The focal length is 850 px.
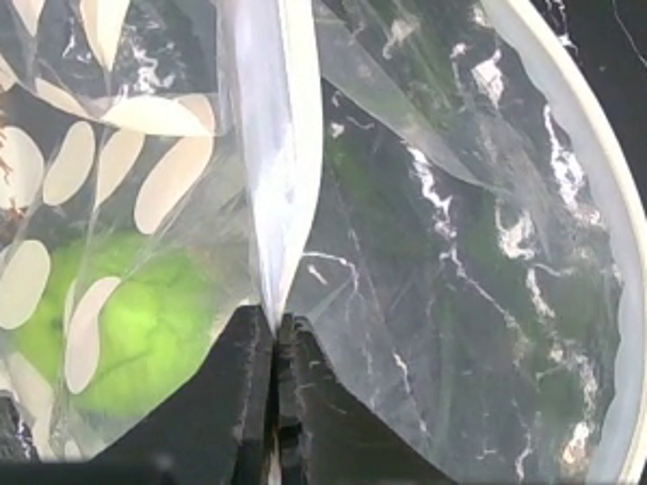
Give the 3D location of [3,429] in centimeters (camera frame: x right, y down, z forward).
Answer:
(-12.9, 7.5, 33.5)

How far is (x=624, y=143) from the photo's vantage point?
0.421m

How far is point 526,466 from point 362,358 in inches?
3.87

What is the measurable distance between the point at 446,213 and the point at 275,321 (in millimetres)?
269

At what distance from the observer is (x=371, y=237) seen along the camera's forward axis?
0.386 metres

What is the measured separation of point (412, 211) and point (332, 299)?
56mm

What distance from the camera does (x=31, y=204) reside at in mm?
339

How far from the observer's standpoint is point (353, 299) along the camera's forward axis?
38.2 cm

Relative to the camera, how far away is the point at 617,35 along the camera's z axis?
1.377ft

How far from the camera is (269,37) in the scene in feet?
0.477

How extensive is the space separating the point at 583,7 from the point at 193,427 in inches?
14.78

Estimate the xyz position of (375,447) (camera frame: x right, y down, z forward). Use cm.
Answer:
(0.5, 2.2, 9.1)

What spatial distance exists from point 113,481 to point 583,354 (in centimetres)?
39.9

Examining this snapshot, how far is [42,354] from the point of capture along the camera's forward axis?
33.5cm

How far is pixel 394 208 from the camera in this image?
39.0 centimetres

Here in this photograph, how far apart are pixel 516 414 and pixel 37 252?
232 mm

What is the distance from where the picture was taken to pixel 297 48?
0.144 metres

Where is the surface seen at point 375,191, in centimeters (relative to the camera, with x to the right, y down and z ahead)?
(2.3, -2.3, 38.7)
